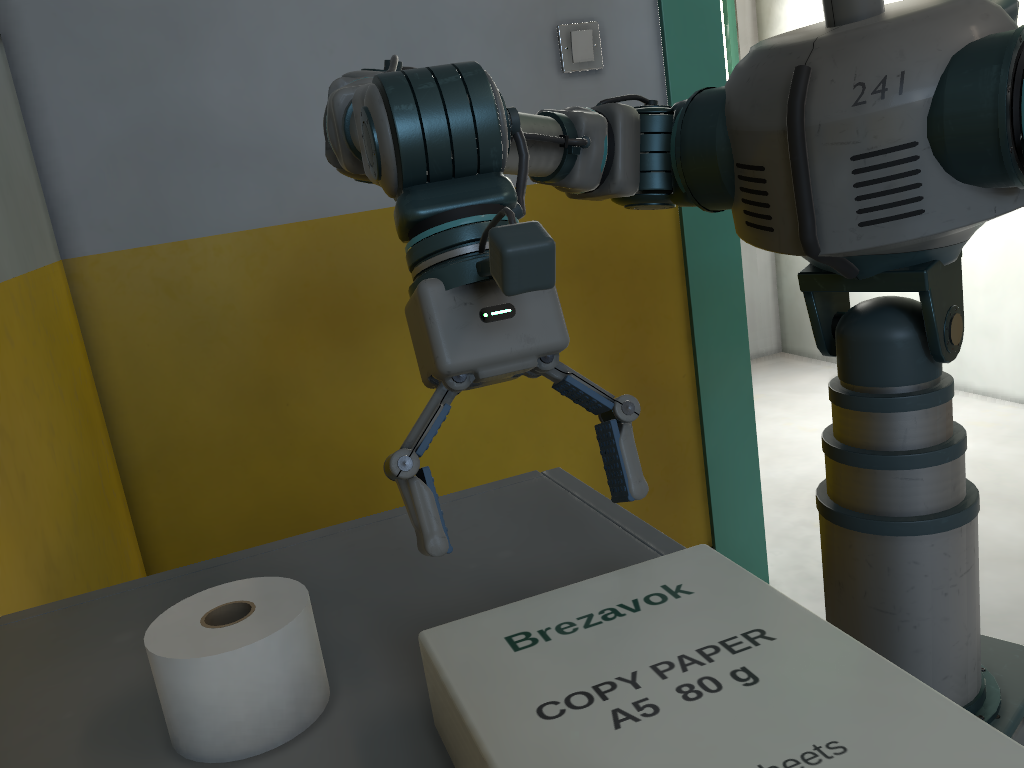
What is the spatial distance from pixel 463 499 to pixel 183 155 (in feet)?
3.44

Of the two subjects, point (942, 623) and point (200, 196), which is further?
point (200, 196)

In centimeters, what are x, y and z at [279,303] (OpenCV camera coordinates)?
(-41.3, -14.3, 156.6)

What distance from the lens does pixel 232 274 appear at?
1.53 metres

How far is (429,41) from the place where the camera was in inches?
62.26

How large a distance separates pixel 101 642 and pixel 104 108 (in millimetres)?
1138

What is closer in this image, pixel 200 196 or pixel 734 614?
pixel 734 614

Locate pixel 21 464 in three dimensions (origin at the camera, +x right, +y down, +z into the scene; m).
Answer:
(-0.455, 0.075, 0.818)

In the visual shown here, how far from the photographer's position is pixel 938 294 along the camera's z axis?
0.84 meters

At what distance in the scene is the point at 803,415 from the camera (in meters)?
3.27

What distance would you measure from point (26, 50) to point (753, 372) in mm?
3201

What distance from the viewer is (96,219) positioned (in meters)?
1.44

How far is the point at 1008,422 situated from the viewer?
2889mm

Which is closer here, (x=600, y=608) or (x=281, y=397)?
(x=600, y=608)

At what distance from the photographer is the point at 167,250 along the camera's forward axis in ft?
4.87

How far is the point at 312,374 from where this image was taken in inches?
63.33

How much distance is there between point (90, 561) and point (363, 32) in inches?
38.93

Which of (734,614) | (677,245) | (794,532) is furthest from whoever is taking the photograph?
(794,532)

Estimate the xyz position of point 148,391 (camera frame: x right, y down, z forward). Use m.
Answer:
(-0.624, 0.013, 1.513)

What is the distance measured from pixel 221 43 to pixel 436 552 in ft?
4.26

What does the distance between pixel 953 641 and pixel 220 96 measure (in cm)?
133.1

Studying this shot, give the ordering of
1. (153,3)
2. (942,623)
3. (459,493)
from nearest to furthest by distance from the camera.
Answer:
(459,493), (942,623), (153,3)

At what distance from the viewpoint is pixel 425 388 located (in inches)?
66.56
